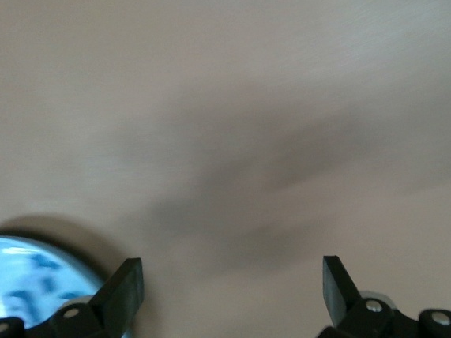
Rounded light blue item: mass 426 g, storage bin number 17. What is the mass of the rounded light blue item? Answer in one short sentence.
The rounded light blue item has a mass of 426 g.
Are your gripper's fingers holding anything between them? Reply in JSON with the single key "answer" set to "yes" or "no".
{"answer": "no"}
Depth reading at the spot at (39, 255)? Report lengths in inches.
9.7
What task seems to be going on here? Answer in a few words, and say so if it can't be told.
Can't tell from this view
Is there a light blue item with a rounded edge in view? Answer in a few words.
Yes, there is
L/R offset to the spot at (39, 255) from the tips? Report lengths in inches. Use signs: + is right.
-6.4
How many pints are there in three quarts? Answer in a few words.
Six pints
